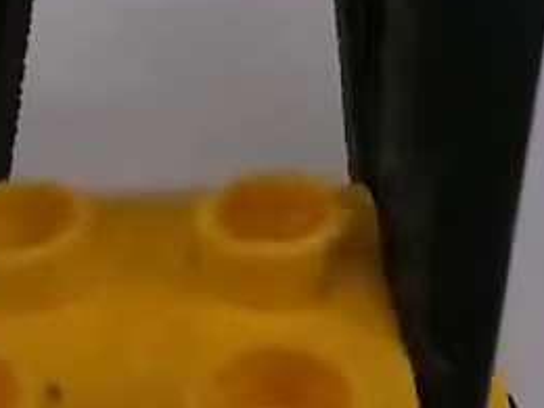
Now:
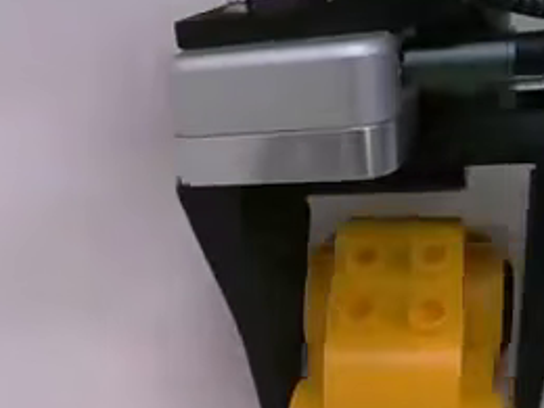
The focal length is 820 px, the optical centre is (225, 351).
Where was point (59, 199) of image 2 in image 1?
out of view
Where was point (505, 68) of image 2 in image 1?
moved
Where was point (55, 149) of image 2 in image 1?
out of view
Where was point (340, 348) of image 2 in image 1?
moved
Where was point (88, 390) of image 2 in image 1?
out of view
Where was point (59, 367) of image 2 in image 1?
out of view
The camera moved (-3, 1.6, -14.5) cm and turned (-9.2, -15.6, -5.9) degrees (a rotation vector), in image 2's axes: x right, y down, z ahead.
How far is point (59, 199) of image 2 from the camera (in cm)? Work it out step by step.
Same point in image 1: out of view, so can't triangulate
Depth by eye ≈ 31.4 cm
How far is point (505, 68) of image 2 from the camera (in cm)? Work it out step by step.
Same point in image 1: it moved, so can't triangulate
Depth by eye ≈ 18.1 cm
